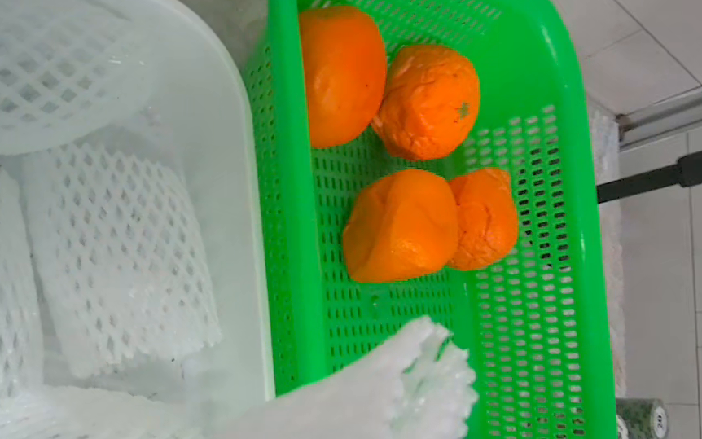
Tell me if the point at (395, 38) is nearer to the camera than 50 cm.
yes

What is the depth value of the point at (523, 101)? Measure in centimeters.
43.1 cm

Please estimate how far the point at (395, 38) lies from the point at (486, 122). Measure in centimeters.
10.3 cm

Tell me the distance from the camera to the point at (166, 161). Measure in centimeters.
27.1 cm

What's the z-distance of the point at (160, 120) from the camera? Measure in centimeters.
27.7 cm

If I'm looking through this camera, how far away is the point at (377, 63)? Measure in centimeters.
32.9 cm

